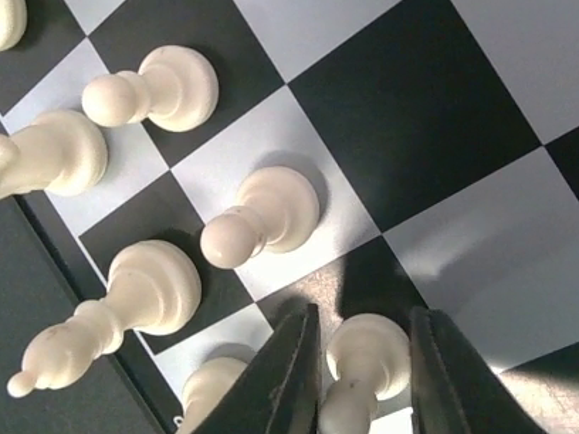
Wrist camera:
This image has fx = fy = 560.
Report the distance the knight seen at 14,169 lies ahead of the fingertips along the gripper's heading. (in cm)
1.4 centimetres.

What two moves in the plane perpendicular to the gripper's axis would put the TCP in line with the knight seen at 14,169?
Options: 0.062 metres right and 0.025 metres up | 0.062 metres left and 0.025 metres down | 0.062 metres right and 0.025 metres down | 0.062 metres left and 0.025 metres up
0.062 metres left and 0.025 metres up

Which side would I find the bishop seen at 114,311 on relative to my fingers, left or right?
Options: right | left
left

